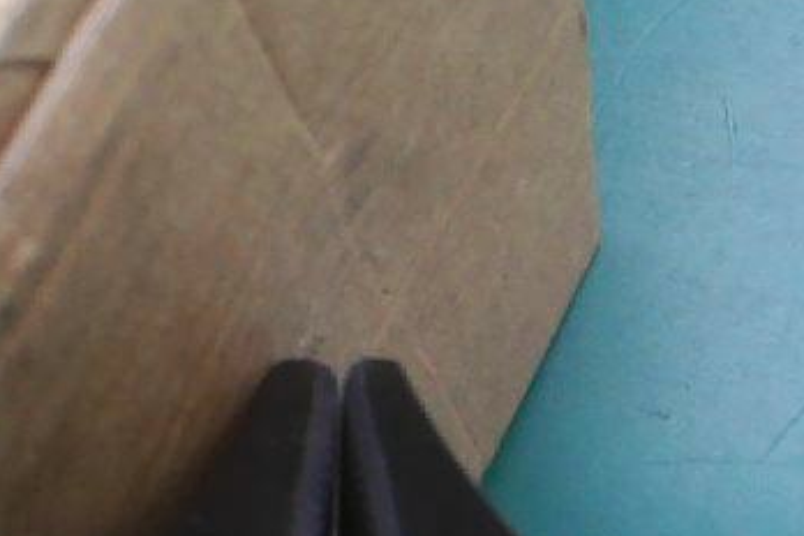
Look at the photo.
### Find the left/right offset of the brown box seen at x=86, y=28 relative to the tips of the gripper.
Left: 1.7 cm.

